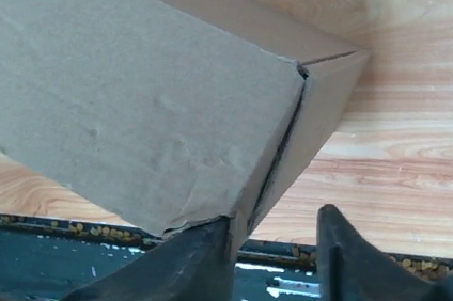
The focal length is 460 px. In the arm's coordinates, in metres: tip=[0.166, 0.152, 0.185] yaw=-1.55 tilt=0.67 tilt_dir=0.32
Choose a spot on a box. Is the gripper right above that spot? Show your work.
Box: at (80, 81)
Going straight down, the gripper lands at: (347, 118)
Offset right in the image ≈ -0.053 m
Offset up in the image ≈ 0.042 m
Image right, in the arm's axes = (cos(yaw), sin(yaw)) = (cos(-1.55), sin(-1.55)) = (0.021, -1.000)
Image up, in the arm's axes = (-sin(yaw), cos(yaw)) = (1.000, 0.021)
Move = offset right × image right + offset up × image up = -0.053 × (0.021, -1.000) + 0.042 × (1.000, 0.021) = (0.041, 0.054) m
Goal = tip + move = (0.166, 0.152) + (0.041, 0.054) = (0.207, 0.206) m
Distance to move = √(0.041² + 0.054²) = 0.068 m
Lined up (within 0.02 m)? 0.068 ≥ 0.02, so no
